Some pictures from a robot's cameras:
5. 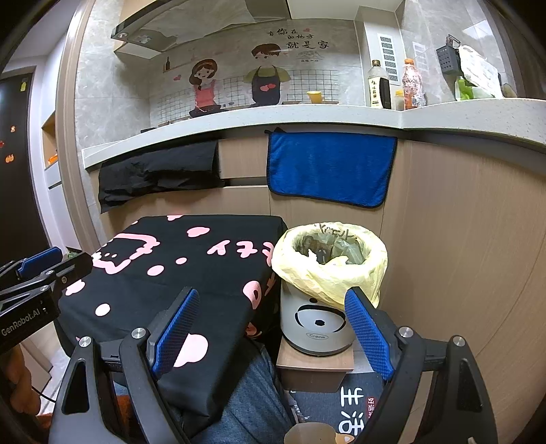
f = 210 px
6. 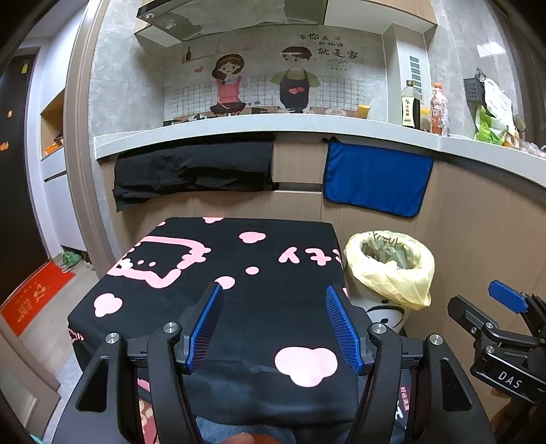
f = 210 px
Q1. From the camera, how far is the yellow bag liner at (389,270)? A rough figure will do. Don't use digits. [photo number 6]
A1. forty centimetres

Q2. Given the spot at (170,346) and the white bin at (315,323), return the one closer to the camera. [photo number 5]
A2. the spot at (170,346)

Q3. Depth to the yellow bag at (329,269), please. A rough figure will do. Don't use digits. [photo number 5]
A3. thirty-eight centimetres

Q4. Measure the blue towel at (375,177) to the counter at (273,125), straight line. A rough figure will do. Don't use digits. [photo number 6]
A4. thirty-five centimetres

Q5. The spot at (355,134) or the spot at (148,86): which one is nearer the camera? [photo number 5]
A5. the spot at (355,134)

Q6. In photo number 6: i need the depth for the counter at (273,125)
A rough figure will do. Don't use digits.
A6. fifty-five centimetres

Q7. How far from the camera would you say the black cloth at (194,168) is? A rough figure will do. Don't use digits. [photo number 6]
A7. sixty centimetres

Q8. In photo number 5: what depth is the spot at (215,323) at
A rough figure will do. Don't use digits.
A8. thirty centimetres

